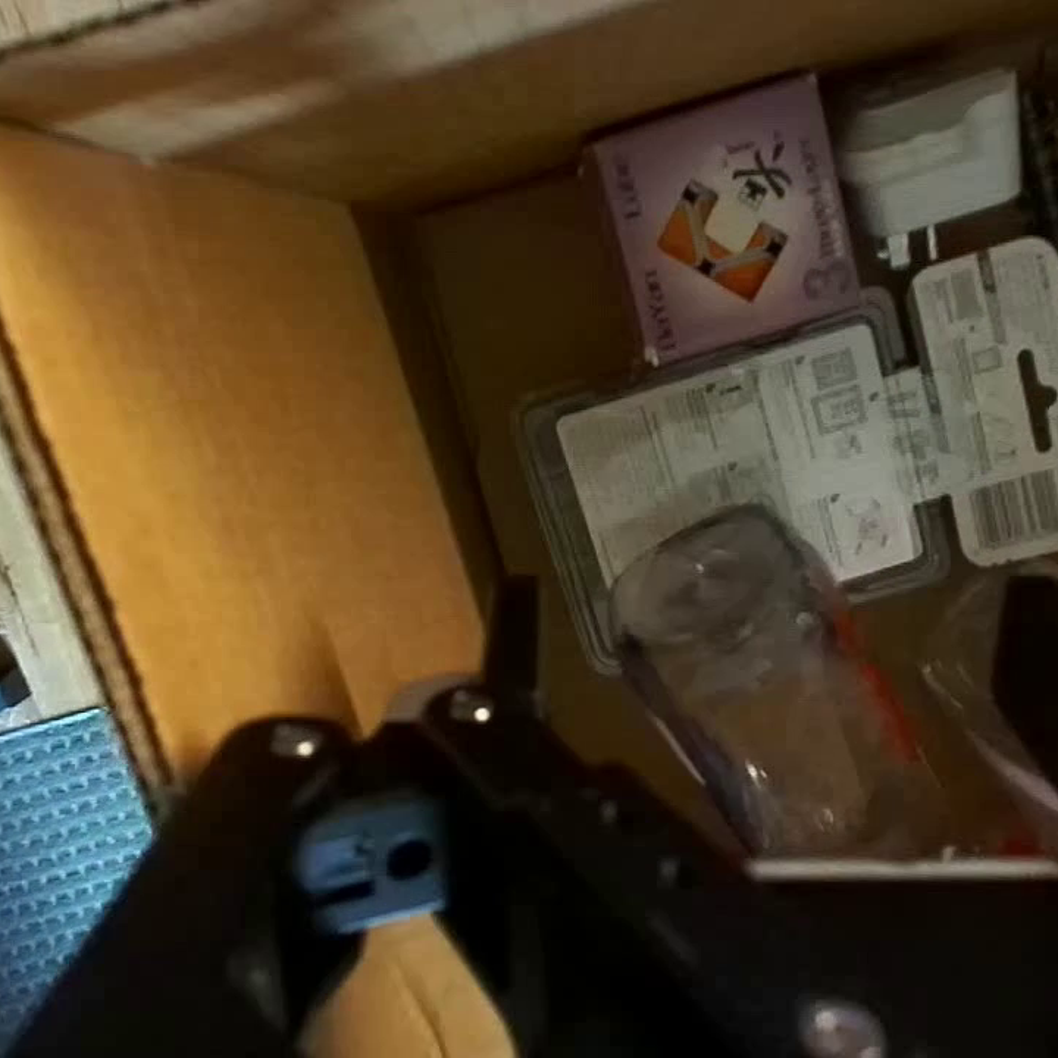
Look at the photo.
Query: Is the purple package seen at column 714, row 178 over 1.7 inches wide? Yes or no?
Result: Yes.
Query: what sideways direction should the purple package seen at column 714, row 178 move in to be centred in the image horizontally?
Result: Left.
